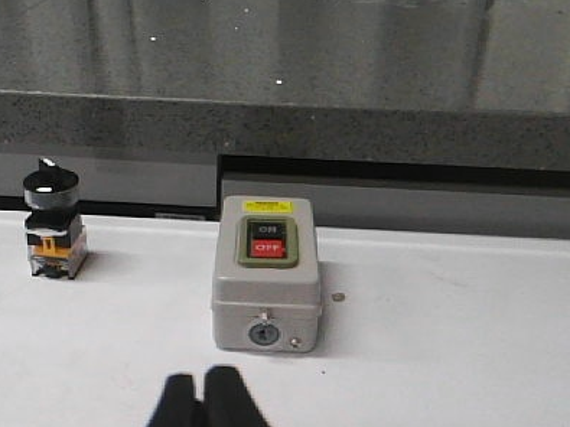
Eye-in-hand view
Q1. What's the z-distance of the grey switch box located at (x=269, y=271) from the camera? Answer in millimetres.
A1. The camera is 378 mm from the grey switch box located at (x=269, y=271).

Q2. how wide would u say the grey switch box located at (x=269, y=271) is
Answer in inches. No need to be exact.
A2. I'd estimate 2 in.

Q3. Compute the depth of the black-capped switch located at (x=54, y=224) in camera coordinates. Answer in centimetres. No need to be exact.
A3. Somewhere near 44 cm.

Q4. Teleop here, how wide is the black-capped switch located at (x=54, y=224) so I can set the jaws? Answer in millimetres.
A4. Around 34 mm, I'd say.

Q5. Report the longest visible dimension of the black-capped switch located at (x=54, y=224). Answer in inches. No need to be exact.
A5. Estimated 3 in.

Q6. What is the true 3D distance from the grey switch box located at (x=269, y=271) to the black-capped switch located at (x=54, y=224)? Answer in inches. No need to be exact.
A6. About 6 in, straight-line.

